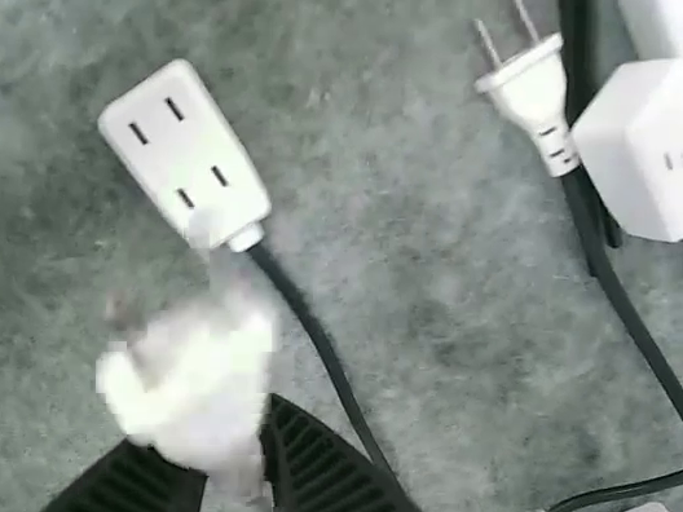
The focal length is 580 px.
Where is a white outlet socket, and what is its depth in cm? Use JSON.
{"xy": [185, 154], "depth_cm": 16.0}
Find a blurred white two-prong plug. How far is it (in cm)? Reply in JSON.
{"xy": [188, 370], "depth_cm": 10.5}
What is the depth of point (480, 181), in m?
0.19
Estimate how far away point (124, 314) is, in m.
0.20
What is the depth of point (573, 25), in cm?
16.7
